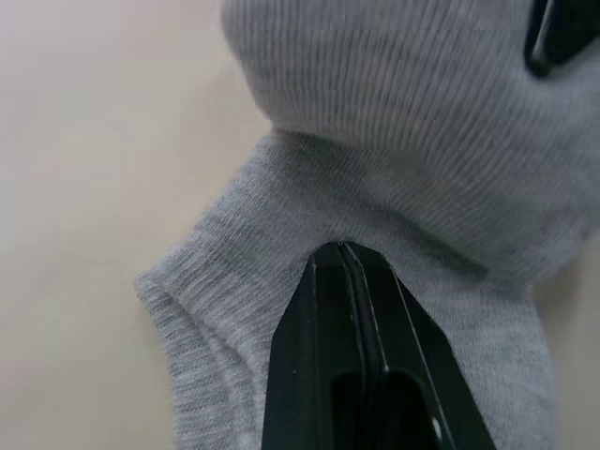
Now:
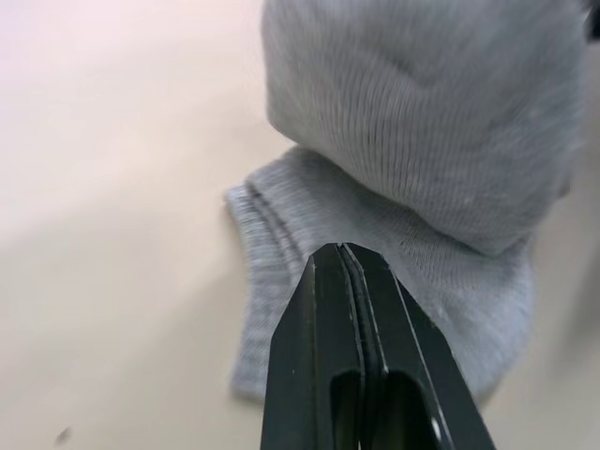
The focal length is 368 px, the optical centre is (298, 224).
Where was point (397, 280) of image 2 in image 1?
on the gripper
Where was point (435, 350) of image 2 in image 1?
on the gripper
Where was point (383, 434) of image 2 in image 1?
on the gripper
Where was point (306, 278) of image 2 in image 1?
on the gripper
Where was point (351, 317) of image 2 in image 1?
on the gripper
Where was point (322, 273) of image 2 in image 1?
on the gripper
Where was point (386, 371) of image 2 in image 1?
on the gripper
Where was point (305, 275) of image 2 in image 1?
on the gripper
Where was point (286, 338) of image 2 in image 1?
on the gripper
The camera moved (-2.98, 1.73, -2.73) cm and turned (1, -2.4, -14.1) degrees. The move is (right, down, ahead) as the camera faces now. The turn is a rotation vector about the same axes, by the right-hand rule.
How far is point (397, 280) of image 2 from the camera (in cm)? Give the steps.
In image 1: it moves with the camera, so can't triangulate
Depth by eye ≈ 7.3 cm
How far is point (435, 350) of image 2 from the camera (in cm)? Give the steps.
In image 1: it moves with the camera, so can't triangulate
Depth by eye ≈ 6.0 cm
